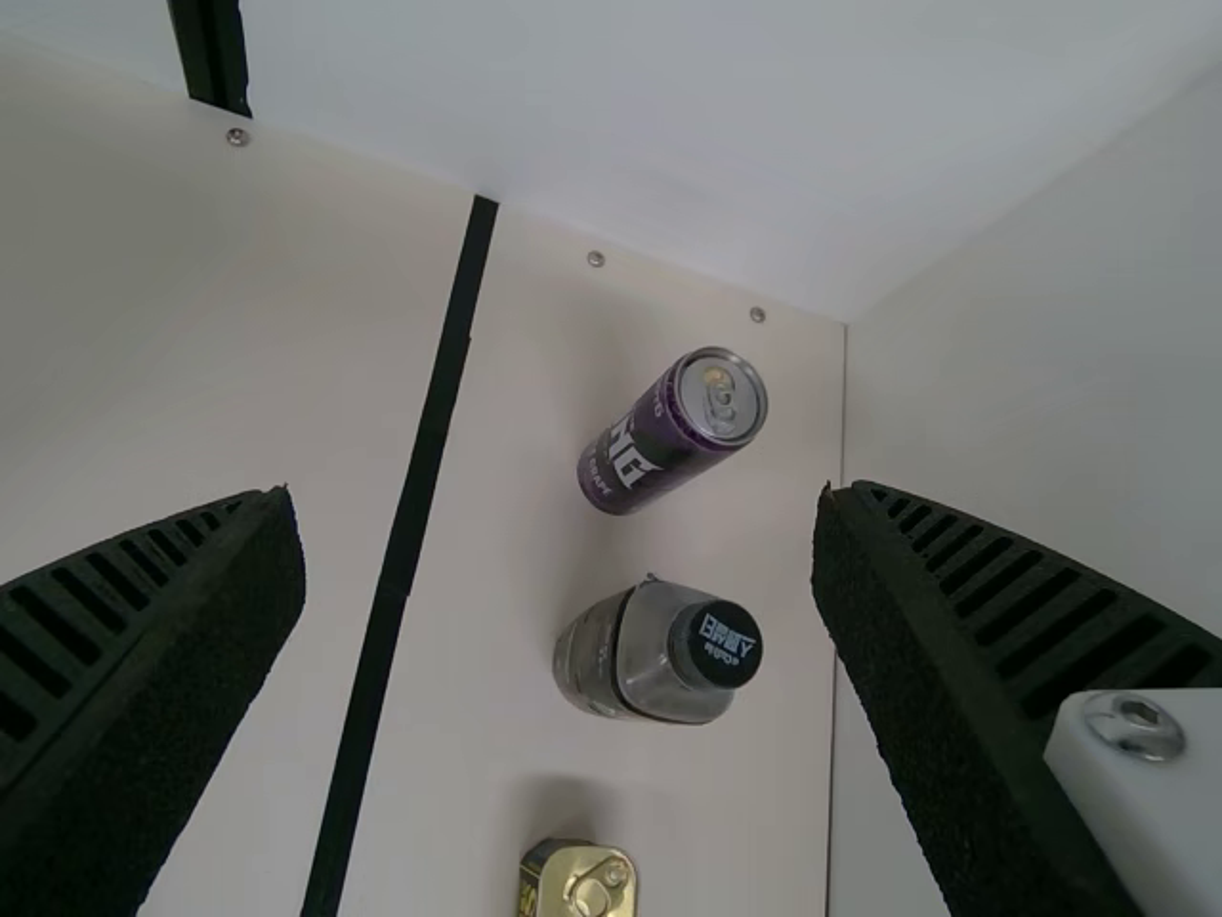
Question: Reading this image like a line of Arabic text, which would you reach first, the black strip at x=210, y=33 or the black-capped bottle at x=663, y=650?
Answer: The black-capped bottle

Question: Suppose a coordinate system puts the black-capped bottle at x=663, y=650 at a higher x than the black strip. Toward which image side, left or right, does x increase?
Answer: Right

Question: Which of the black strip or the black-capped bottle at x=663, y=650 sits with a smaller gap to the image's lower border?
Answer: The black-capped bottle

